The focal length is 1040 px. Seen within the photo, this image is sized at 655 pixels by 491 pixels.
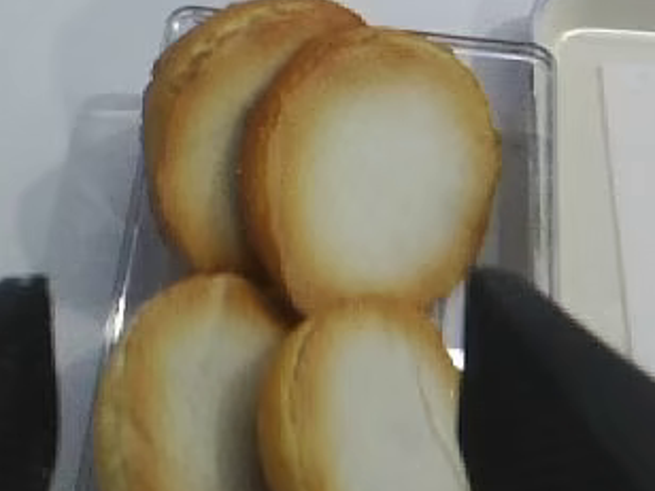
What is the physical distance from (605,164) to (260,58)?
0.145 metres

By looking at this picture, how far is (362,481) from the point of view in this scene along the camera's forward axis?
0.287 m

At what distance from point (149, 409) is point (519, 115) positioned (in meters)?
0.179

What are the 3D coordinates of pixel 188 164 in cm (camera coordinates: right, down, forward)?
(-4.2, -2.4, 31.4)

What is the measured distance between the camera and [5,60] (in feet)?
1.268

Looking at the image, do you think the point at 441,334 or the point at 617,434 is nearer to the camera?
the point at 617,434

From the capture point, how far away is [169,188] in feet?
1.029

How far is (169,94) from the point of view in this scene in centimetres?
30.8

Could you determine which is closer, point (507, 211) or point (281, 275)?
point (281, 275)

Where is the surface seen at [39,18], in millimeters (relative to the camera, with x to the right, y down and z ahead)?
(-112, -88, 393)

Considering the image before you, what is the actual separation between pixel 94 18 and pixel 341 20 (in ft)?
0.399

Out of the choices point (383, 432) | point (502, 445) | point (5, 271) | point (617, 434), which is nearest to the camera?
point (617, 434)

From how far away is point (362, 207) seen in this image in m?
0.324

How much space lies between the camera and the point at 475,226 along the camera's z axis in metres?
0.333

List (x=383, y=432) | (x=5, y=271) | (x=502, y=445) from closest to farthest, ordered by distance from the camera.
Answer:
1. (x=502, y=445)
2. (x=383, y=432)
3. (x=5, y=271)

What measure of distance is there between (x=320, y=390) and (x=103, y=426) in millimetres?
59

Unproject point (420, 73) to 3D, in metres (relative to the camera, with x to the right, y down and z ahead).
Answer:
(0.029, -0.054, 0.324)

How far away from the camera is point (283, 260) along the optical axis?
309 mm

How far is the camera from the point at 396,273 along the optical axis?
12.91 inches

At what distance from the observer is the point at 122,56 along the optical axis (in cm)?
39.0

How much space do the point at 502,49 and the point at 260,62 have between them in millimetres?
122

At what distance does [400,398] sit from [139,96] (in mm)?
156

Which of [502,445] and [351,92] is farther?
[351,92]
